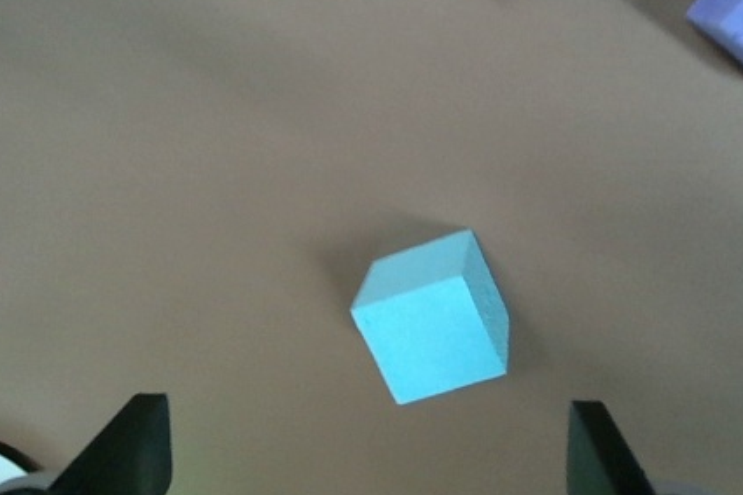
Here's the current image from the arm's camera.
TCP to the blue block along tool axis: 17.1 centimeters
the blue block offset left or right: right by 2.0 centimeters
